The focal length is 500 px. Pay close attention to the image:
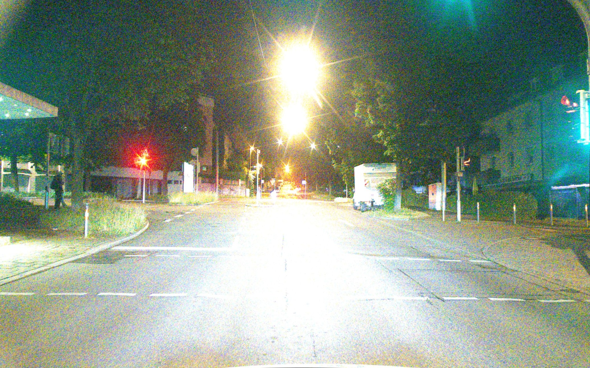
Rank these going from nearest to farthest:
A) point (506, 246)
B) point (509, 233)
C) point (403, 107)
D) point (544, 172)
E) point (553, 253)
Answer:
point (553, 253)
point (506, 246)
point (509, 233)
point (403, 107)
point (544, 172)

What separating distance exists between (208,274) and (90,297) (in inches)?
91.4

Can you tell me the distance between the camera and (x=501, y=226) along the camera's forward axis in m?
20.1

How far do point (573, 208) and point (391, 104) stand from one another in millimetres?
16257

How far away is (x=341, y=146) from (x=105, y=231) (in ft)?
105

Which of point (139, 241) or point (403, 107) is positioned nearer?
point (139, 241)

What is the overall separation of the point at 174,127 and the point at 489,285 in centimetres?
4322

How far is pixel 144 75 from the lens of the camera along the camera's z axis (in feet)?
66.8

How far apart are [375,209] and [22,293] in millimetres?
24315

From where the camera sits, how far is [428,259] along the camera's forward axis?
11.0m

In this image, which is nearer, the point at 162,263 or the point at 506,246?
the point at 162,263

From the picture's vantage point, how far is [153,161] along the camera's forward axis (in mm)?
46645

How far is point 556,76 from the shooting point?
36.0 metres

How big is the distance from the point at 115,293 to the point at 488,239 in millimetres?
11549

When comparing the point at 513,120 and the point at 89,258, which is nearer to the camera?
the point at 89,258

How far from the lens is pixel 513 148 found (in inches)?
1627

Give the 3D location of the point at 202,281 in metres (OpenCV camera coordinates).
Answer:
(-1.58, 1.57, 8.10)

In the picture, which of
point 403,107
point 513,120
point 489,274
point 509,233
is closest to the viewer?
point 489,274

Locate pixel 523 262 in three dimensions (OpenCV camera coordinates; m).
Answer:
(4.81, 1.67, 10.68)

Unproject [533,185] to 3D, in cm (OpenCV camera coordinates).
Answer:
(1763, 31, 3749)

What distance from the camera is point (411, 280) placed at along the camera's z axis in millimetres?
8504

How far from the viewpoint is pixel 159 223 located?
20074 mm

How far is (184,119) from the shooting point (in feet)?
163
